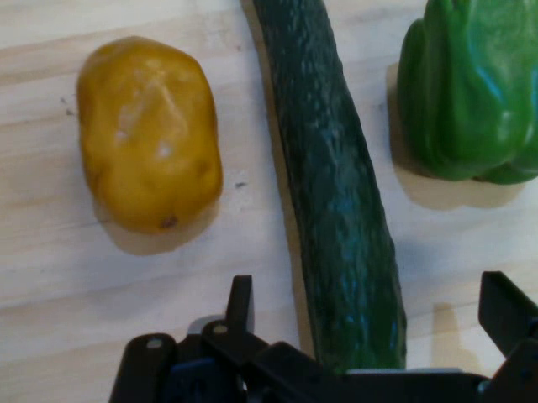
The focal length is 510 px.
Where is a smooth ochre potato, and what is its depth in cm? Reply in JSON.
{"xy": [146, 134], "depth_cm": 20.0}
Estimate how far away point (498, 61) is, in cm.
19.6
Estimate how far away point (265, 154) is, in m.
0.253
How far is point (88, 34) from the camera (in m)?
0.282
